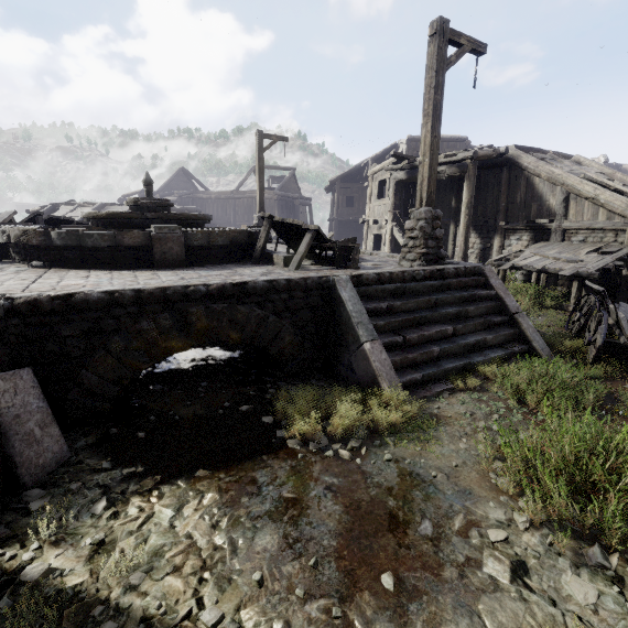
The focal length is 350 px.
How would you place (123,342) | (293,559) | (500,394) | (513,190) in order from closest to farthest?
(293,559) < (123,342) < (500,394) < (513,190)

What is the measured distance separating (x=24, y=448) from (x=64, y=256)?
4.62 m

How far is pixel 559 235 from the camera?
12970 mm

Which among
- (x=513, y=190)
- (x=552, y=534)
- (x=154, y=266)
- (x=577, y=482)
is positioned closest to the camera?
(x=552, y=534)

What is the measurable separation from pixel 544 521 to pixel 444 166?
14802 mm

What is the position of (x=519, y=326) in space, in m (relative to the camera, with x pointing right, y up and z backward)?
(4.00, -0.24, -6.75)

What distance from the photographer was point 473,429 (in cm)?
430

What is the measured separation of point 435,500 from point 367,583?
1039 millimetres

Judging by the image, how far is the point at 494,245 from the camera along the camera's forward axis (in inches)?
606

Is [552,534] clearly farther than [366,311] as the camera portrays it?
No

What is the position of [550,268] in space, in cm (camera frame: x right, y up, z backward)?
(729, 142, -1061)

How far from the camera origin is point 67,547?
2.78 meters

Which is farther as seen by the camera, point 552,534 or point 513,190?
point 513,190

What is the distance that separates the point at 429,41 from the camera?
22.3ft

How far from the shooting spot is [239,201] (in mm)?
35439

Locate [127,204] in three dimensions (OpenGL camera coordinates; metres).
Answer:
(-4.69, 2.78, -8.94)

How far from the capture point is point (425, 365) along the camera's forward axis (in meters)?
5.60

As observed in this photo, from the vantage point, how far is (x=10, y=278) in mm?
5595

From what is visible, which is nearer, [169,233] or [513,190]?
[169,233]

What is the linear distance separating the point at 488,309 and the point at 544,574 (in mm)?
5043

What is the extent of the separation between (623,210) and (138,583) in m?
15.3

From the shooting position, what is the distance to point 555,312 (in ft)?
31.9

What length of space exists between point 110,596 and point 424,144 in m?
8.08
